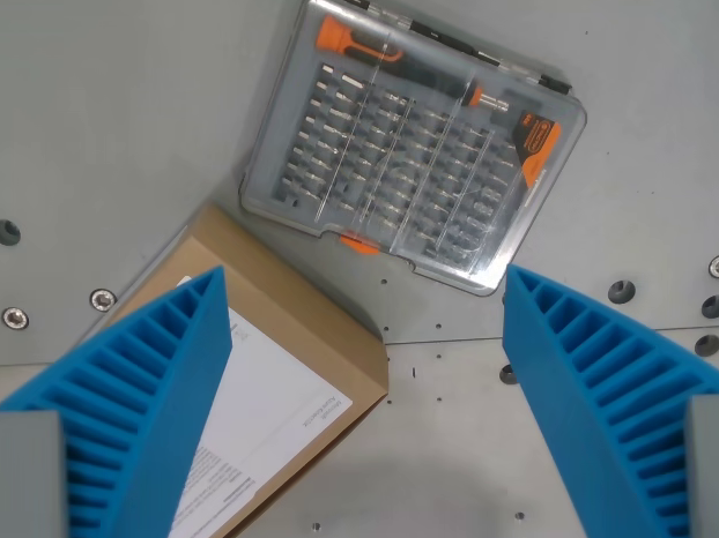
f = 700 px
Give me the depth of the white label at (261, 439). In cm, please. It's roughly 44.0 centimeters from the lens.
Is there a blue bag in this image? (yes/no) No
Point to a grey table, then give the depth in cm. (94, 98), 41.4 centimeters
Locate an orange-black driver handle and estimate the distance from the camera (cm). (388, 52), 38.9 centimeters
